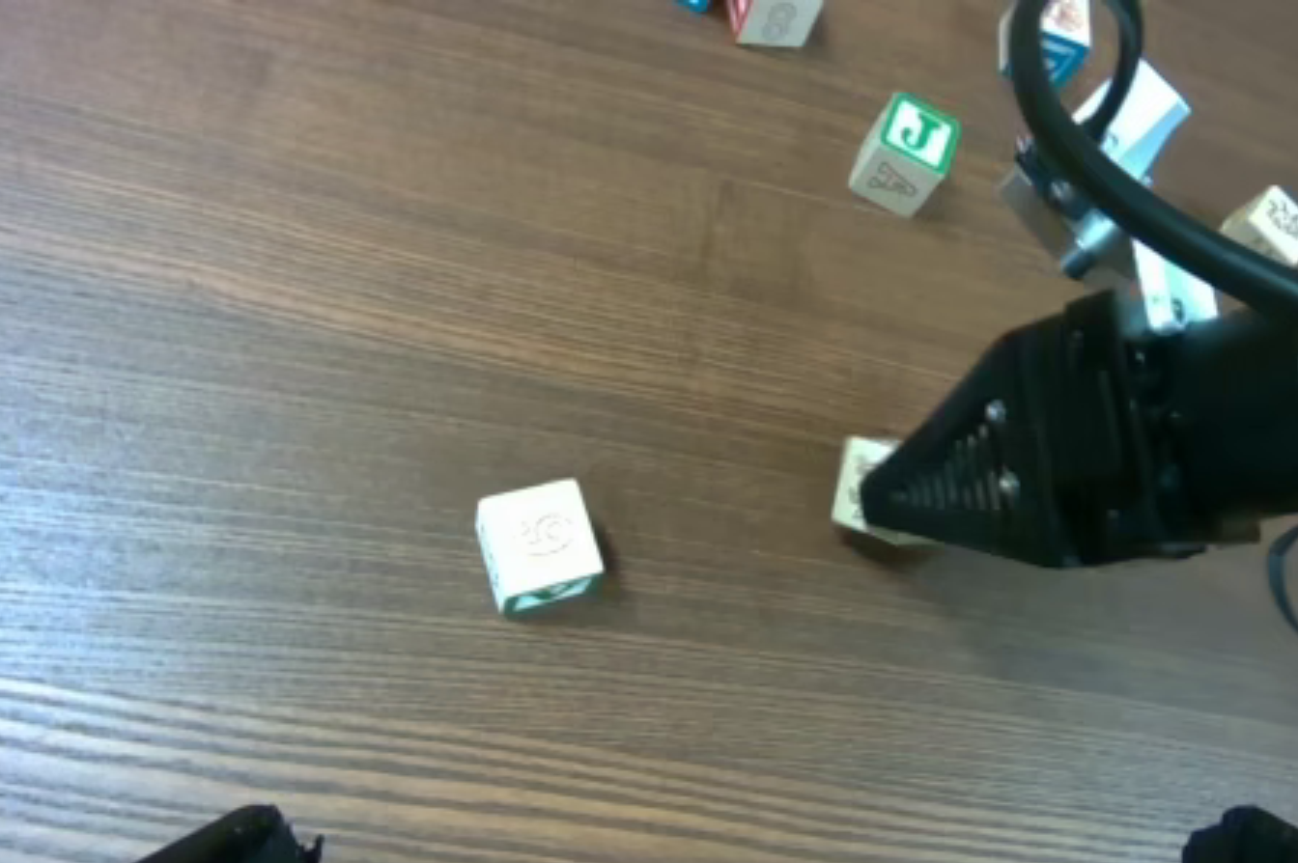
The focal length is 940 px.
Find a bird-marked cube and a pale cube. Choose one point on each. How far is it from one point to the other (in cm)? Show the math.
Bird-marked cube: at (905, 160), depth ≈ 36.4 cm
Pale cube: at (864, 450), depth ≈ 32.4 cm
Offset in the image plane ≈ 11.7 cm
Depth offset = 36.4 - 32.4 = 4.0 cm
Distance = sqrt(offset in the image plane^2 + depth offset^2) = sqrt(11.7^2 + 4.0^2) = 12.4 cm
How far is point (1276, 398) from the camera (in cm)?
21.8
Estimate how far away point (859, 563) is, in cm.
33.8
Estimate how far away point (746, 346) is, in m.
0.349
